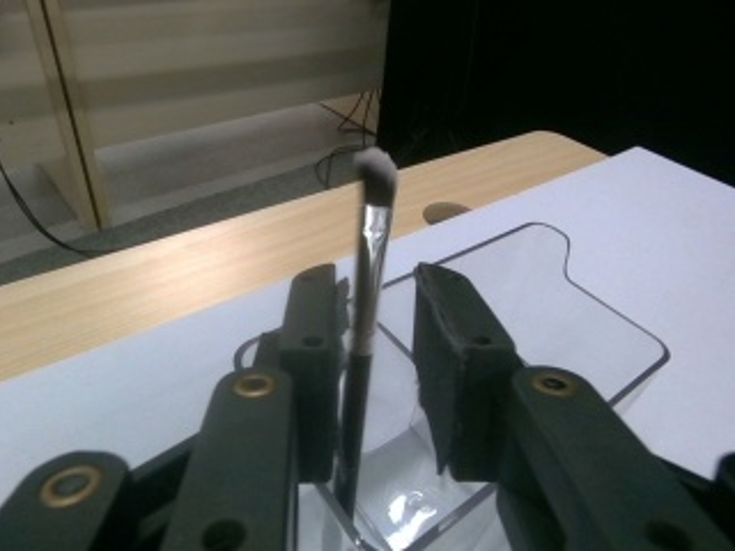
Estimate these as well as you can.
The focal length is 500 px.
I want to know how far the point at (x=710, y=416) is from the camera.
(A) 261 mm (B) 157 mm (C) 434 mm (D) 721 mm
A

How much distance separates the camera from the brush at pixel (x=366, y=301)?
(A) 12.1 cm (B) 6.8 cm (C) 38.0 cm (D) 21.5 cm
A

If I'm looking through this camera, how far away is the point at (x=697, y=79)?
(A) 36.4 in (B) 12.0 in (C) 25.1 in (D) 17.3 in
A

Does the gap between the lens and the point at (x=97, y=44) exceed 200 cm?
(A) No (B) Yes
A

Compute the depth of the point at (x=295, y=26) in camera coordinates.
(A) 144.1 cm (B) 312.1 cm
A

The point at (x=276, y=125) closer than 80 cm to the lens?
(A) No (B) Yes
A

